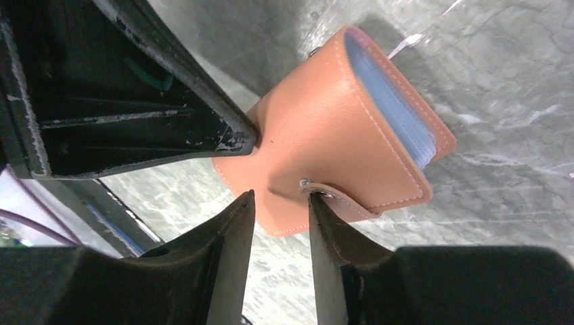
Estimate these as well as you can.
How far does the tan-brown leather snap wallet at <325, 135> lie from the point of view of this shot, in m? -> 0.124 m.
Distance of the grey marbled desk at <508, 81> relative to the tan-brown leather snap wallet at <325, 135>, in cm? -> 7.1 cm.
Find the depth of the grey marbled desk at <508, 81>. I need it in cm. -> 11.0 cm.
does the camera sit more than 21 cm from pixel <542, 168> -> No.
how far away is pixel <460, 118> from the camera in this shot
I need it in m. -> 0.124 m.
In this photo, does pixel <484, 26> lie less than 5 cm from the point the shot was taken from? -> No.
